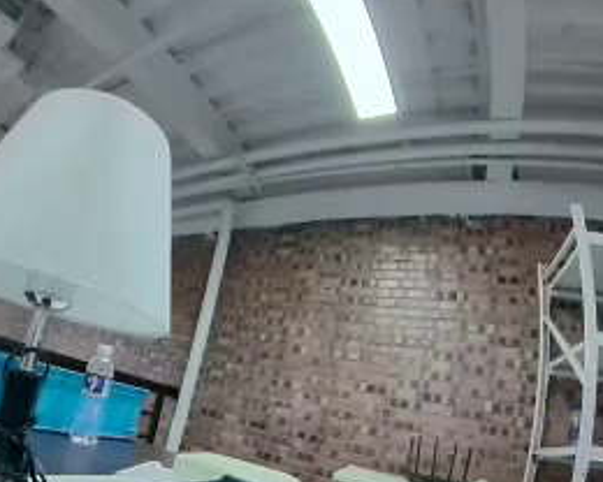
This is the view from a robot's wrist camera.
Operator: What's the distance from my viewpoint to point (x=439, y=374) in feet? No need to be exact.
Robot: around 7 feet
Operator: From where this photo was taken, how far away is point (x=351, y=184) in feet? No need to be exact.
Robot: around 10 feet
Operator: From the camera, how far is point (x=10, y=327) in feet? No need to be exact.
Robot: around 10 feet
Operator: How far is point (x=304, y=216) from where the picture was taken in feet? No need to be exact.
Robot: around 9 feet
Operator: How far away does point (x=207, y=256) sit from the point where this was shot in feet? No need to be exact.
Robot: around 10 feet
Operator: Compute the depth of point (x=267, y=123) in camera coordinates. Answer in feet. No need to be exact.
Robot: around 9 feet
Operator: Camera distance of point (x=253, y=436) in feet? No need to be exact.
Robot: around 7 feet
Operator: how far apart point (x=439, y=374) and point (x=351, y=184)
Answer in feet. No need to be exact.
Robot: around 5 feet
